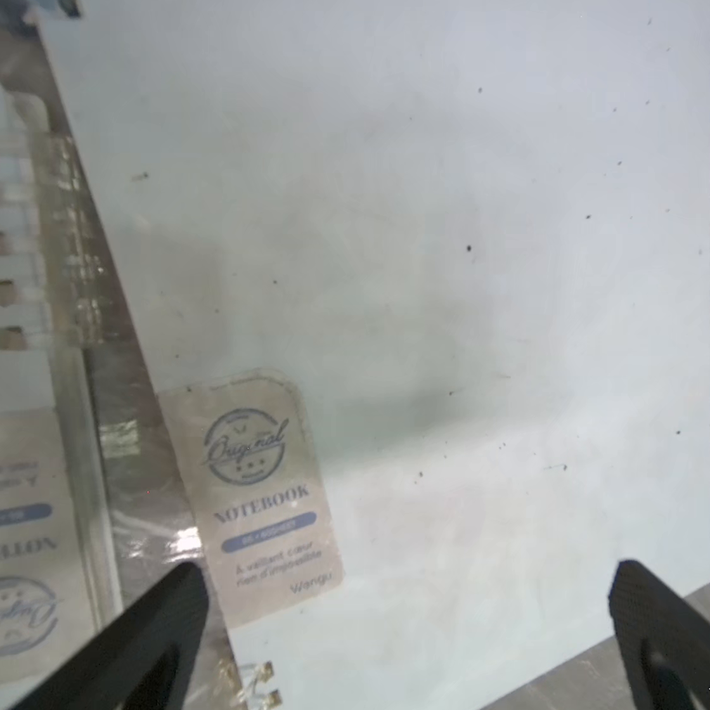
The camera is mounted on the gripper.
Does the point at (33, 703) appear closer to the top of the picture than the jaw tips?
no
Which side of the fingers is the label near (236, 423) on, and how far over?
left 4.9 centimetres
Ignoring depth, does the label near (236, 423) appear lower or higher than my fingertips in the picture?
higher
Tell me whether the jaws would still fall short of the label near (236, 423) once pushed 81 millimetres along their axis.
no
